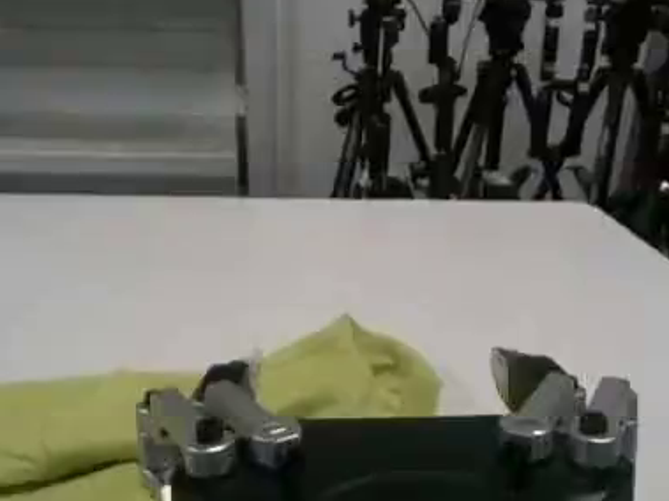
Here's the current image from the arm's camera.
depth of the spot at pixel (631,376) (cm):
34.9
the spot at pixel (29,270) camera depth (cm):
48.9
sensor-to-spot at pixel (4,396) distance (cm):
33.1
